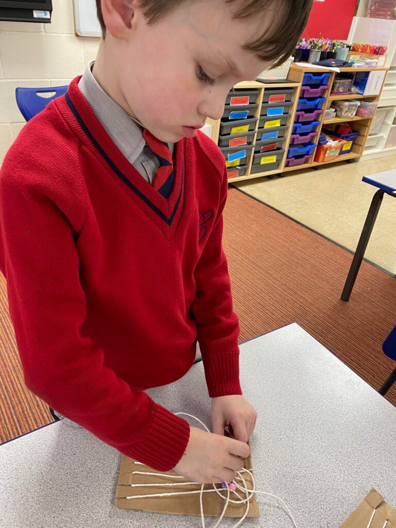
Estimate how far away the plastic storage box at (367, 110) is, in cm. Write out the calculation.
Endpoints: (357, 109), (375, 109)
True size ≈ 17.9 cm
Size in the image = 375 − 357 = 18 px
Focal length ≈ 390 px
Distance from the camera = focal length × true size ÷ size in the image = 390 × 17.9 ÷ 18 = 387.8 cm
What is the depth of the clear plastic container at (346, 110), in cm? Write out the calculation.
Endpoints: (333, 104), (360, 104)
True size ≈ 24.8 cm
Size in the image = 360 − 333 = 27 px
Distance from the camera = focal length × true size ÷ size in the image = 390 × 24.8 ÷ 27 = 358.2 cm
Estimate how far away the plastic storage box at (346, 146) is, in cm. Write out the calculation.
Endpoints: (323, 132), (358, 132)
True size ≈ 35.8 cm
Size in the image = 358 − 323 = 35 px
Distance from the camera = focal length × true size ÷ size in the image = 390 × 35.8 ÷ 35 = 398.9 cm
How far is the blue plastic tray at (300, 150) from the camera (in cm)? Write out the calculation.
Endpoints: (288, 151), (315, 147)
True size ≈ 24.8 cm
Size in the image = √((315 − 288)² + (151 − 147)²) = 27 px
Distance from the camera = focal length × true size ÷ size in the image = 390 × 24.8 ÷ 27 = 358.2 cm
